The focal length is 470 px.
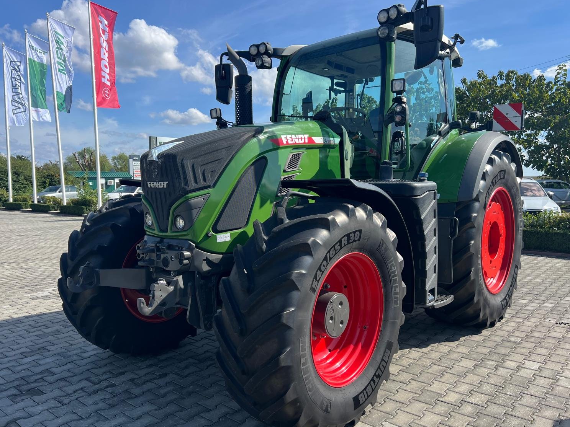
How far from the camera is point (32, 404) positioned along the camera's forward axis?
10.9ft

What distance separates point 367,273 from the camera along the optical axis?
10.1 feet

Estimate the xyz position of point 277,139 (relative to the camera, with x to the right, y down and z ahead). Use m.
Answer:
(-0.05, -0.51, 3.23)

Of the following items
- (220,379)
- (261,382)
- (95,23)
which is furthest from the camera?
(95,23)

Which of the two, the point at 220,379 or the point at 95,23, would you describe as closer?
the point at 220,379

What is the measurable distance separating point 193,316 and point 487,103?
2080 centimetres

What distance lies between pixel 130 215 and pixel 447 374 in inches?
110

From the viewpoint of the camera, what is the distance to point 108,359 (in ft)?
13.6

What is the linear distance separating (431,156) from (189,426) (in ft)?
10.6

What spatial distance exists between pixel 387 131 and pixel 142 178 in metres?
2.06

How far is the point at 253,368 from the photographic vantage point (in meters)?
2.38

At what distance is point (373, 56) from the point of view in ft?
13.4

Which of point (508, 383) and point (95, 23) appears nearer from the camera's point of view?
point (508, 383)

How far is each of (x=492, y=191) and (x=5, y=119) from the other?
30.1m

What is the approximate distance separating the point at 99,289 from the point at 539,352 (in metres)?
3.71

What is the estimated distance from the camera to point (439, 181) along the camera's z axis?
14.4ft

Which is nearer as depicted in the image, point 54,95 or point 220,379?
point 220,379

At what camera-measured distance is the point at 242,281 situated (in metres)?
2.46

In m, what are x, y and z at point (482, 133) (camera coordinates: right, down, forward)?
(2.13, -0.86, 5.04)

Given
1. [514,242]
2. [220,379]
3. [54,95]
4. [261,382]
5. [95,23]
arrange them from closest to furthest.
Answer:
[261,382], [220,379], [514,242], [95,23], [54,95]

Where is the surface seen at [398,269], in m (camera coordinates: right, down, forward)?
(0.76, 0.37, 3.13)

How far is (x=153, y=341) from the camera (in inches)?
159

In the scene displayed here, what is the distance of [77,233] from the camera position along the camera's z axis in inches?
152
